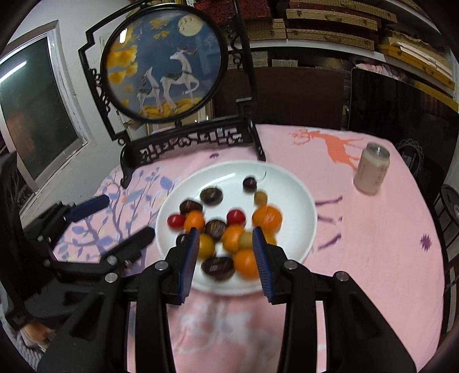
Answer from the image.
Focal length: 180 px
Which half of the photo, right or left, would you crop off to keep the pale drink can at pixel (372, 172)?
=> Left.
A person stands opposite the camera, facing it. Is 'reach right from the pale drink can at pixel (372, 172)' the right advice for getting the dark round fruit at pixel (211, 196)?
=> Yes.
